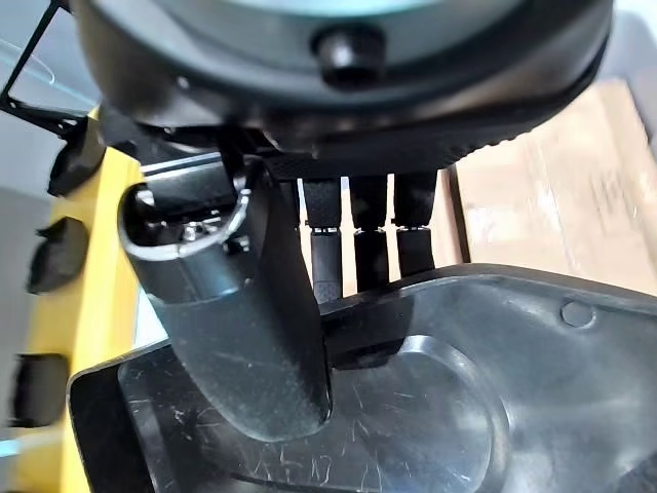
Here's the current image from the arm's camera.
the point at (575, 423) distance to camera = 115 millimeters
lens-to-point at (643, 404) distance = 107 millimeters
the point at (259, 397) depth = 81 millimeters
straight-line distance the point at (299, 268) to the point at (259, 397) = 35 millimeters
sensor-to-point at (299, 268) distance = 79 millimeters
